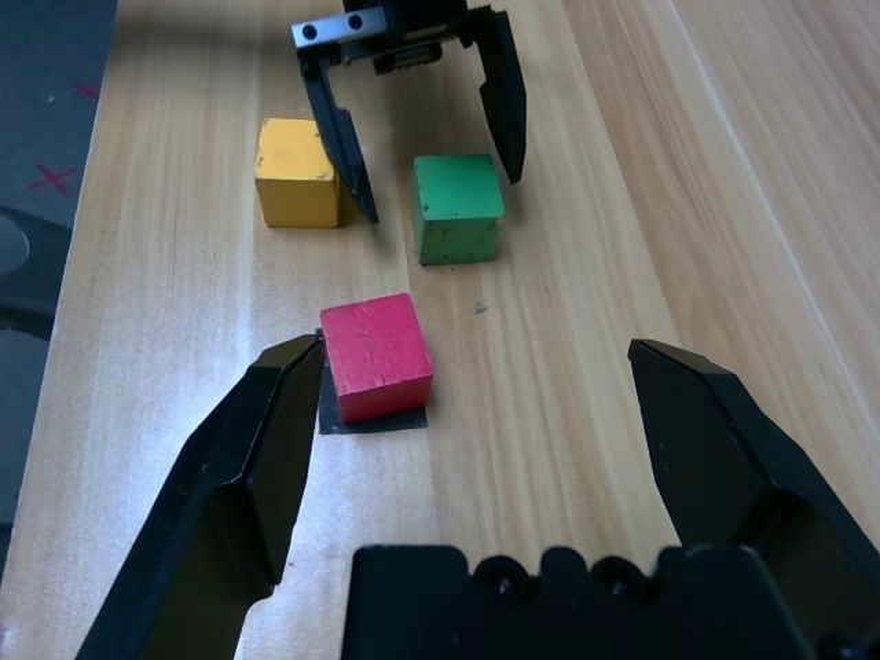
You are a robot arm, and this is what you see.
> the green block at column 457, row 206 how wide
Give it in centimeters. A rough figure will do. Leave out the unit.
4
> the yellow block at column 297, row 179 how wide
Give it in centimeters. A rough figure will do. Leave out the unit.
4
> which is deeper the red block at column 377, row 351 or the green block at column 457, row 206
green block
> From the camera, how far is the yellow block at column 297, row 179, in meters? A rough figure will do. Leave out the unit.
0.27
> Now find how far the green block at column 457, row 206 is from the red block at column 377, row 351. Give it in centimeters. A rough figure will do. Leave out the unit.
9
